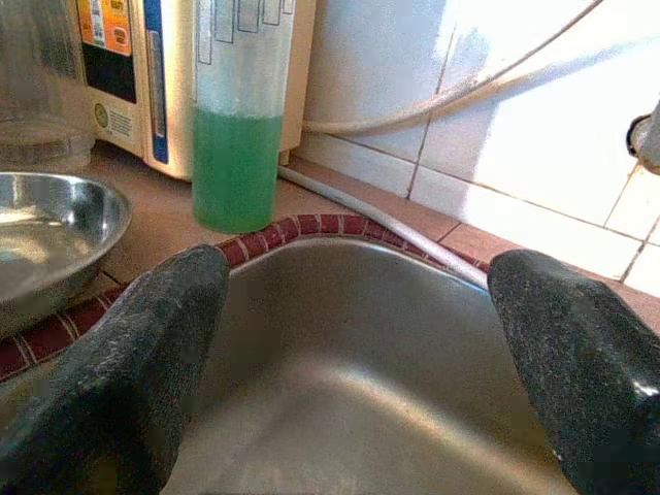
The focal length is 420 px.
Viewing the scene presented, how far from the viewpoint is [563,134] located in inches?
12.86

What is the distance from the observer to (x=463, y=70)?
0.352 metres

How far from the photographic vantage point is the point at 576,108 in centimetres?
31.7

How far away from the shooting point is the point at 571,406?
0.226 feet

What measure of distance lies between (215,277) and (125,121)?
11.61 inches

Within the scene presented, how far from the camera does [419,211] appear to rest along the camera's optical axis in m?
0.393

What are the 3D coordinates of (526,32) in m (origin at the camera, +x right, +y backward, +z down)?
(0.151, -0.319, -0.161)

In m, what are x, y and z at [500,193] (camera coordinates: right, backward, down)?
(0.150, -0.366, -0.043)

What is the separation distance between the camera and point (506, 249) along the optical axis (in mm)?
354

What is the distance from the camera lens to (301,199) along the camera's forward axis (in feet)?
1.220

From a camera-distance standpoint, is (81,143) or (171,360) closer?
(171,360)

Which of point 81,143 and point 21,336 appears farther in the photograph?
point 81,143

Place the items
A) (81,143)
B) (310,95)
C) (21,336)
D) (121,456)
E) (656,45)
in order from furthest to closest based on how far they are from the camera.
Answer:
(310,95) > (81,143) > (656,45) > (21,336) > (121,456)

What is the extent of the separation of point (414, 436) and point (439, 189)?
221 millimetres

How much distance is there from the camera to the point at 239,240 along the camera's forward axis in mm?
297

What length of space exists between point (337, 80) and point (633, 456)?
1.353 ft

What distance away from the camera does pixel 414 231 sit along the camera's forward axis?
1.108ft

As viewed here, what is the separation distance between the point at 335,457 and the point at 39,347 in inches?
9.05

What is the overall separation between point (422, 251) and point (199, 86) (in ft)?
0.658

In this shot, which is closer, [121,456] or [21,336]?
[121,456]

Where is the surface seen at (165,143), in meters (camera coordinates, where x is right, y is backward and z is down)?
(-0.123, -0.311, -0.074)

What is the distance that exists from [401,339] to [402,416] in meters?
0.068

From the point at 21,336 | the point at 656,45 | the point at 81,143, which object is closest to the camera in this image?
the point at 21,336
